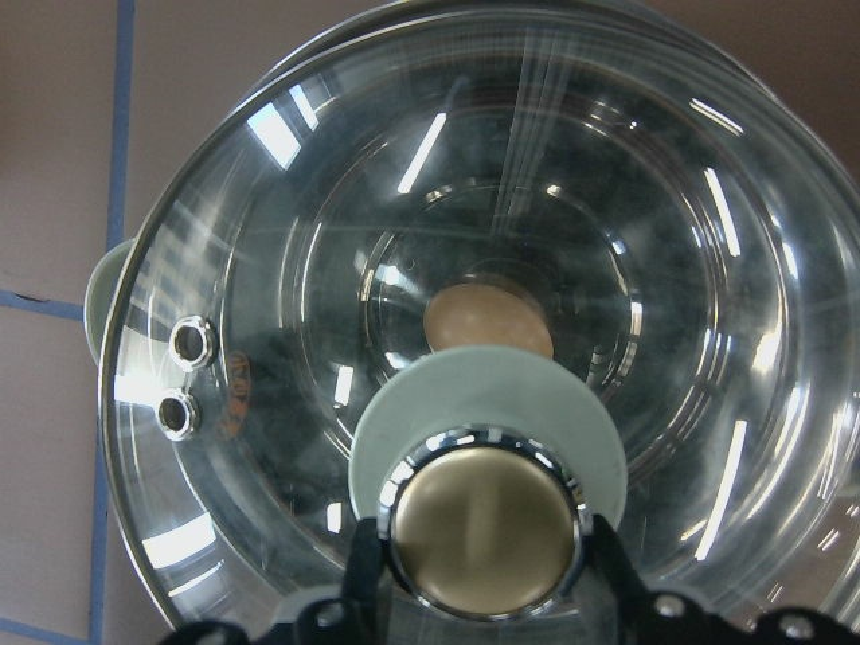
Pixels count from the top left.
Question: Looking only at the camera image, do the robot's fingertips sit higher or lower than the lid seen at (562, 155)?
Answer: lower

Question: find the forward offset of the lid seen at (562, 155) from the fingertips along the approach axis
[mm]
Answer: 106 millimetres

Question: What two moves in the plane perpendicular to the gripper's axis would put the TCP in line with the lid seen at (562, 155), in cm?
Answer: right 4.1 centimetres, then up 11.8 centimetres

